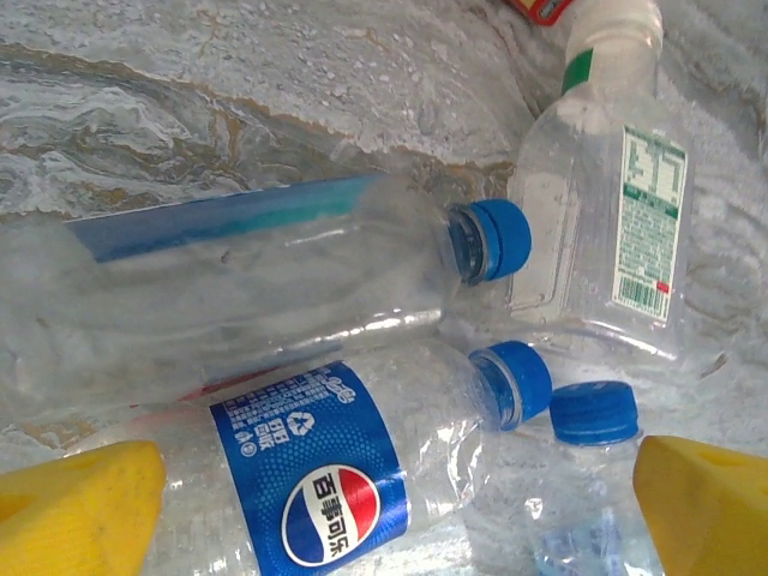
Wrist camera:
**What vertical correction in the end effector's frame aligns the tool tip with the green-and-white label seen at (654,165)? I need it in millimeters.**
38 mm up.

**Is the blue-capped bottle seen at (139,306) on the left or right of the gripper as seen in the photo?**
Left.

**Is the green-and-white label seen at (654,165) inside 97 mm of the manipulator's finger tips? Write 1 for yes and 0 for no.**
0

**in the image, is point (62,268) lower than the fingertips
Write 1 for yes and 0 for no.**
0.

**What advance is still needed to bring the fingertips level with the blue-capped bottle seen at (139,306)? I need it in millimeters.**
68 mm.

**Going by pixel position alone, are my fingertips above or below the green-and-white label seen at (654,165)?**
Below.

